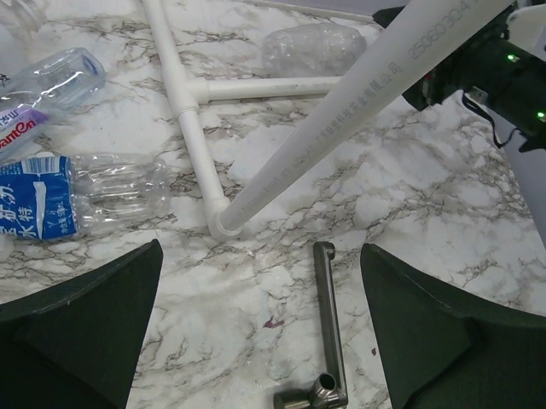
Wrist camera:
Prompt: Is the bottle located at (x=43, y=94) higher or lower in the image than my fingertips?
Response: higher

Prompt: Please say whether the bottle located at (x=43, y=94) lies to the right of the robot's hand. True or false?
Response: false

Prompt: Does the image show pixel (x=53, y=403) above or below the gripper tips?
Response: below

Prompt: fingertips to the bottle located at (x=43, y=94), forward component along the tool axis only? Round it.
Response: about 22 centimeters

